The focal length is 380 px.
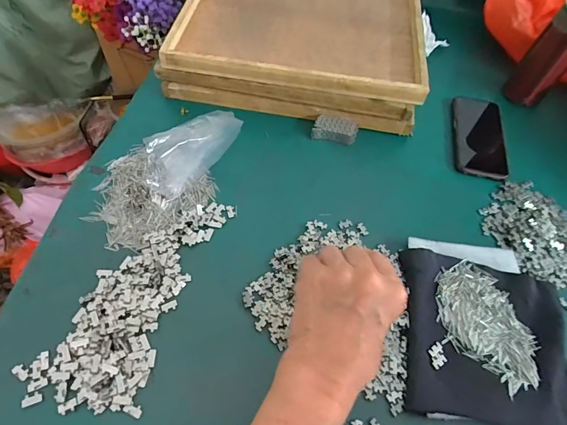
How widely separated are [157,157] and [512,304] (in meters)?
0.454

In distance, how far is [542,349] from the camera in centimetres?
41.9

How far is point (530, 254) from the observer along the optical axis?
0.492m

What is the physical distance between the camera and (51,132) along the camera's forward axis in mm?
943

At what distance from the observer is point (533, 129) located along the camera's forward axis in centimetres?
63.9

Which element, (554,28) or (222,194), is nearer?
(222,194)

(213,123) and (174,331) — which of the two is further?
(213,123)

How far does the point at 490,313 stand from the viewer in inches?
17.21

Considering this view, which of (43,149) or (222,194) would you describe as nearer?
(222,194)

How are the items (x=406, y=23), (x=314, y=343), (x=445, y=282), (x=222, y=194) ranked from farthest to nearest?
1. (x=406, y=23)
2. (x=222, y=194)
3. (x=445, y=282)
4. (x=314, y=343)

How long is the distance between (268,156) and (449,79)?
410 mm

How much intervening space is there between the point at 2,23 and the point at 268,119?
2.335 ft

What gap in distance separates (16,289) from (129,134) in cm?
26.3

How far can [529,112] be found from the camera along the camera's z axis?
2.115 ft

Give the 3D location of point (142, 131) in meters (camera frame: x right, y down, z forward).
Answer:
(-0.218, -0.126, 0.572)

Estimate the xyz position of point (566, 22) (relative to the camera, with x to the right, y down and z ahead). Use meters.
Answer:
(0.402, -0.272, 0.546)

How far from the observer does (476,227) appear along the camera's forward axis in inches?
20.61

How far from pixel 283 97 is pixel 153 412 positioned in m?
0.445

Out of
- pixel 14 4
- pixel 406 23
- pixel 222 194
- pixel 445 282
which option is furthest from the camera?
pixel 14 4

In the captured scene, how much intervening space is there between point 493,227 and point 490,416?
0.234m

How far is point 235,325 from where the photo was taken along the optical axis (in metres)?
0.422

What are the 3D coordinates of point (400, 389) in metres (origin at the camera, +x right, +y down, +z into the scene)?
(0.120, 0.182, 0.399)

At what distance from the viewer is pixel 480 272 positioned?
18.24 inches
